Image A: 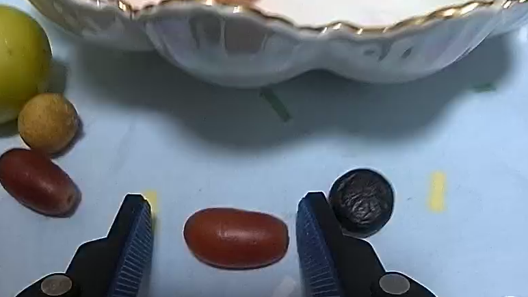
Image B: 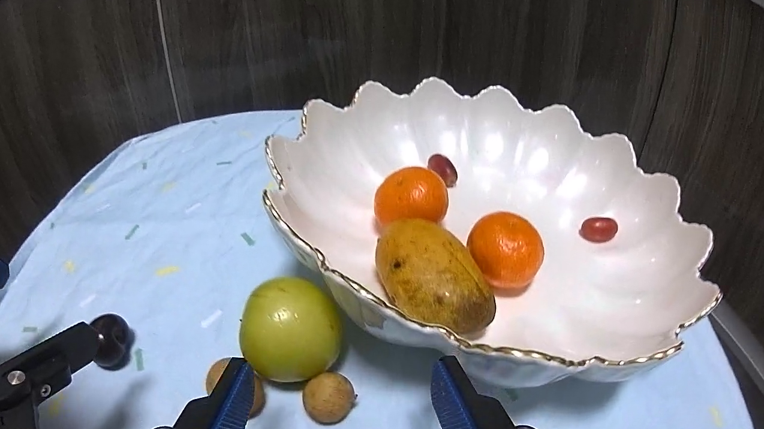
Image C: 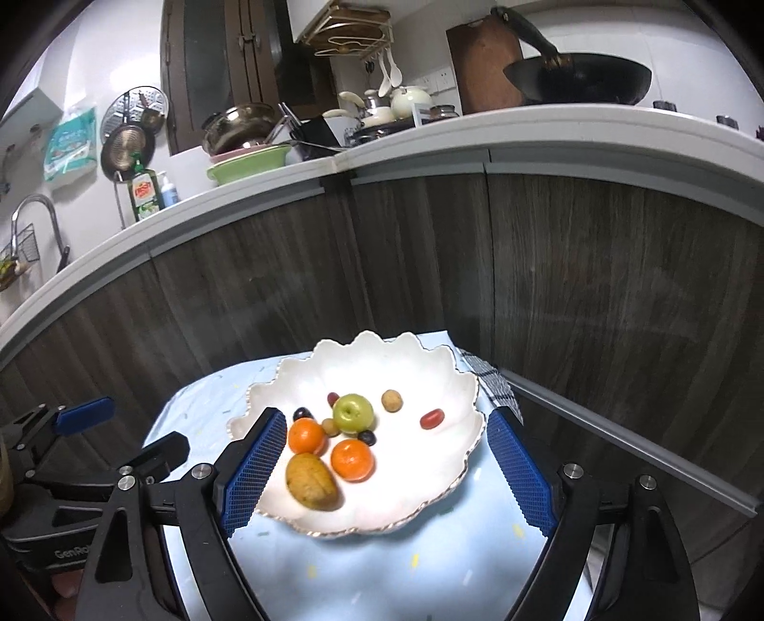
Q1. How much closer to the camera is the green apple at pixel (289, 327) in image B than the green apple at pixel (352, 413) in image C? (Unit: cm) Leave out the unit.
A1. 17.2

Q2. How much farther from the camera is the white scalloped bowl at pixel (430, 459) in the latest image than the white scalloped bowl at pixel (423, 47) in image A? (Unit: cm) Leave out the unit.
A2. 19.0

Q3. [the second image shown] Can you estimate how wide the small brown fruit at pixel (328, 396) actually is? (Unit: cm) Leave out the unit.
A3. 2.3

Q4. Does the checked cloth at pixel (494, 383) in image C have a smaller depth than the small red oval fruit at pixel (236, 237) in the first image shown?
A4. Nope

